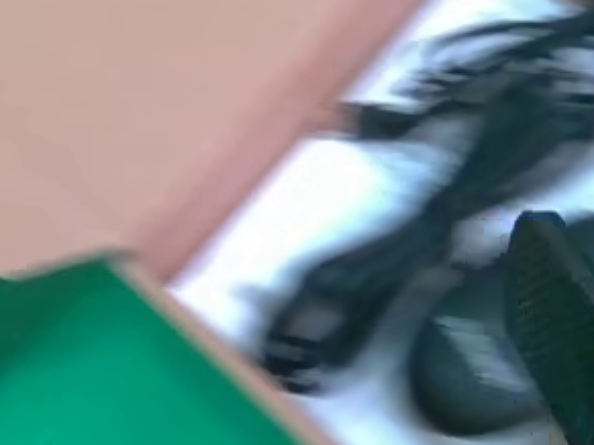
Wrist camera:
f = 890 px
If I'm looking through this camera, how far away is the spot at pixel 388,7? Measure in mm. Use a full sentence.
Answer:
The image puts the spot at pixel 388,7 at a depth of 374 millimeters.
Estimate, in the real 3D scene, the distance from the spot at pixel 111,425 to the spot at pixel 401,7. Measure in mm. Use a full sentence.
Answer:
Measured in 3D, the distance from the spot at pixel 111,425 to the spot at pixel 401,7 is 214 millimeters.
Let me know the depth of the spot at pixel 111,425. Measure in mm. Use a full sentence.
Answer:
The camera sees the spot at pixel 111,425 at a depth of 365 millimeters.
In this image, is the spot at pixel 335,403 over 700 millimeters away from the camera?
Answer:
no
